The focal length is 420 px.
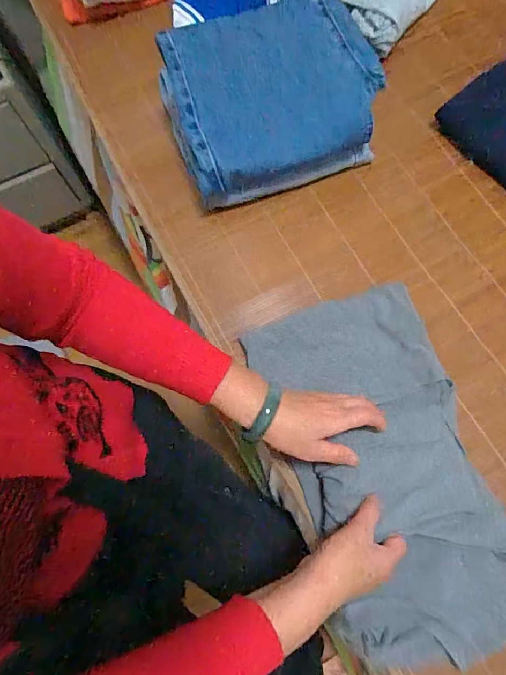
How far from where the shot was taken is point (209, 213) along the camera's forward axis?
629mm

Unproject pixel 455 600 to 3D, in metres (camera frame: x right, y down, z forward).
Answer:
(0.210, 0.270, 0.414)

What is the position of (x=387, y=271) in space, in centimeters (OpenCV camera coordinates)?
(19.0, -9.1, 57.5)

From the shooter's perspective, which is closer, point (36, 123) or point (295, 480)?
point (295, 480)

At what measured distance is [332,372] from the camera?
511 millimetres

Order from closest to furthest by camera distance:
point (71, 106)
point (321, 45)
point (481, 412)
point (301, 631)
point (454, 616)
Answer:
point (301, 631) → point (454, 616) → point (481, 412) → point (321, 45) → point (71, 106)

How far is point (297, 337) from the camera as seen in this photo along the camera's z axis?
53.1cm

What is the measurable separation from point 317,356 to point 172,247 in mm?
262

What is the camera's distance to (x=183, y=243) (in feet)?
1.998

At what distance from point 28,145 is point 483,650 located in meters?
1.244

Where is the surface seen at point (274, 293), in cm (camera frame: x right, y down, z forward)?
(3.2, -5.9, 57.2)

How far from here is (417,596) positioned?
16.51 inches

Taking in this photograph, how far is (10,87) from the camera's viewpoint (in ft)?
3.093

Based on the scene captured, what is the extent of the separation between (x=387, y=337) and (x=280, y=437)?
196 mm

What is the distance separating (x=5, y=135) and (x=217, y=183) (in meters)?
0.734

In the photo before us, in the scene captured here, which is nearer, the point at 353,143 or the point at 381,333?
the point at 381,333

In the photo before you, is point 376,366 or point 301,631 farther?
point 376,366

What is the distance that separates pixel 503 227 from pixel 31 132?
3.344 ft

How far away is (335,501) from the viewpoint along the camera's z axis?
0.443 metres

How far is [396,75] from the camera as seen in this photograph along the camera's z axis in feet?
2.216

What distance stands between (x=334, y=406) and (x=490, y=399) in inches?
8.57

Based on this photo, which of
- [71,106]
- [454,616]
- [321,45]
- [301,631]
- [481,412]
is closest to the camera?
[301,631]

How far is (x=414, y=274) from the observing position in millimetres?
568
